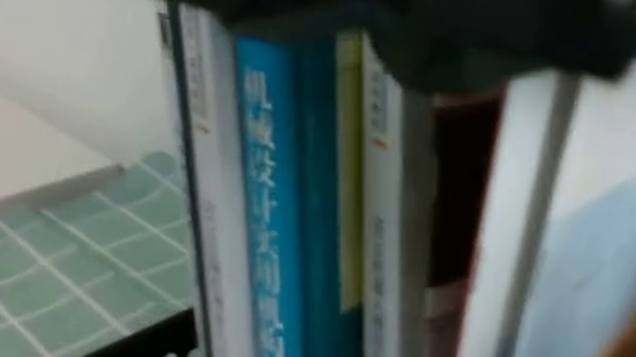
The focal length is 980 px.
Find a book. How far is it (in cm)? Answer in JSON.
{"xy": [300, 86], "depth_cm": 25.6}
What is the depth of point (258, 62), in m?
0.253
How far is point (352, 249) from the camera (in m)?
0.290
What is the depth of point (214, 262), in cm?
29.6
